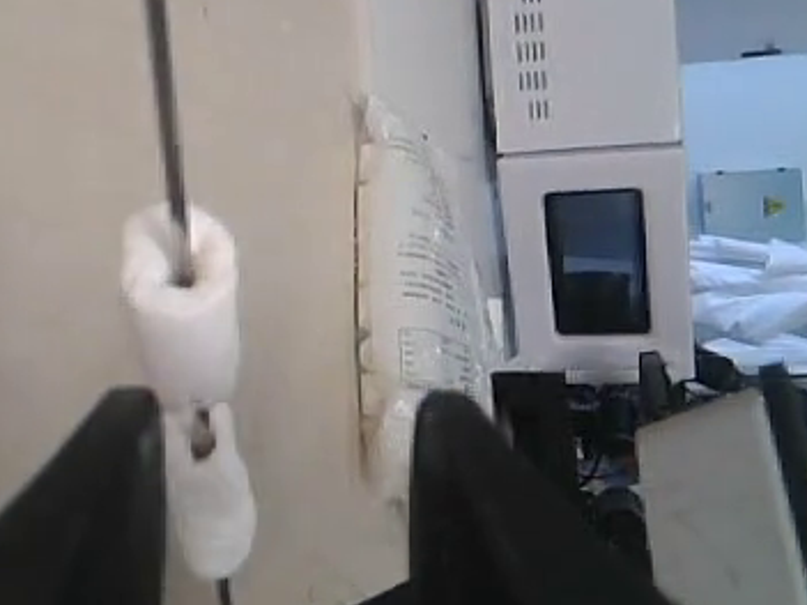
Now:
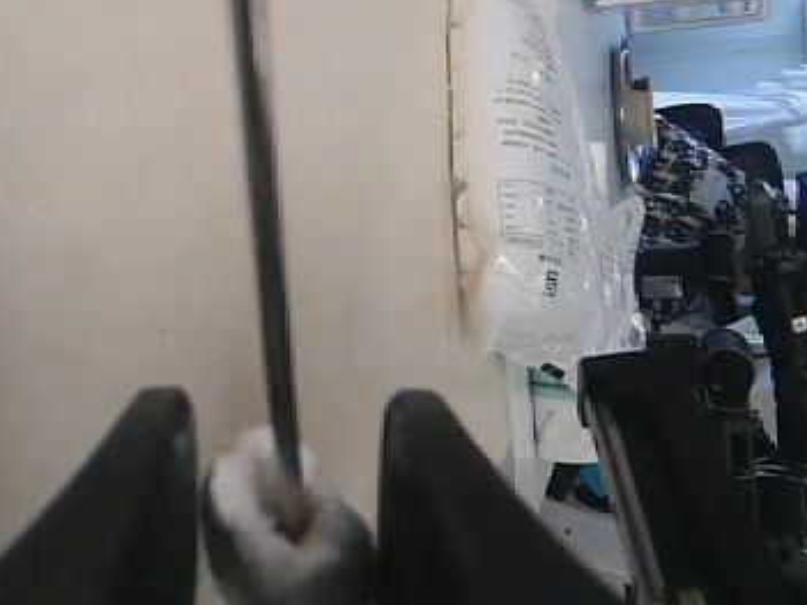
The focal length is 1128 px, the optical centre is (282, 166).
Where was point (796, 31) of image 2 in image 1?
[693, 203]
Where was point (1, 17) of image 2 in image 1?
out of view
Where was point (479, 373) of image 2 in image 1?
[378, 521]
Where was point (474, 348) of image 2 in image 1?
[374, 494]
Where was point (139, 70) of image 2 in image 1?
[73, 210]
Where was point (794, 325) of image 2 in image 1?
hidden
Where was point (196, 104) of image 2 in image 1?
[122, 243]
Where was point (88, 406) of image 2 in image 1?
hidden
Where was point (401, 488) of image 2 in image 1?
on the gripper
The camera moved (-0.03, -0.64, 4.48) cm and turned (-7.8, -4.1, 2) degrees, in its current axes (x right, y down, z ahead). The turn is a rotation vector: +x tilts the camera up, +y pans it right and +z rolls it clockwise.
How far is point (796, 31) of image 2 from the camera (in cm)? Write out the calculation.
In image 1: (693, 203)
Lens distortion: small
With the camera's turn undone = (693, 203) rotated by (7.8, 4.1, -2) degrees = (788, 31)
Disparity in x = 788 − 796 = -8 px, too small to triangulate
Depth by eye ≈ 433.1 cm
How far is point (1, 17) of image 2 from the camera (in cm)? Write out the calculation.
In image 1: out of view, so can't triangulate
Depth by eye ≈ 26.9 cm
